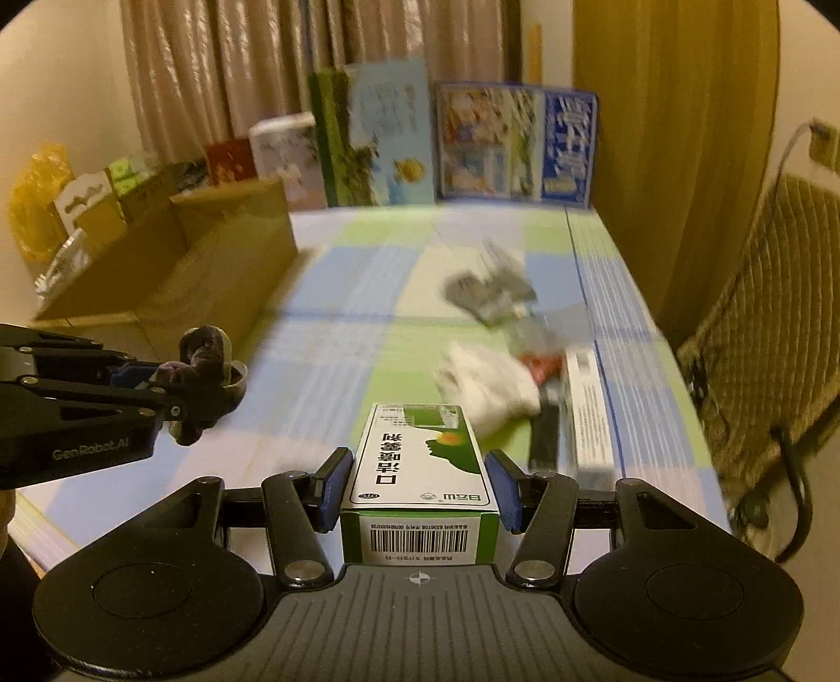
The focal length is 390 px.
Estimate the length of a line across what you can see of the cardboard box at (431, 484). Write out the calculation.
Physical size ≈ 4.2 cm
Edge pixels: (348, 483), (491, 486)
Size in pixels = √((491 − 348)² + (486 − 483)²) = 143 px
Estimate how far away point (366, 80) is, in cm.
51.2
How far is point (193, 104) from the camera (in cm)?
130.5
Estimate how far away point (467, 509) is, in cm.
10.1
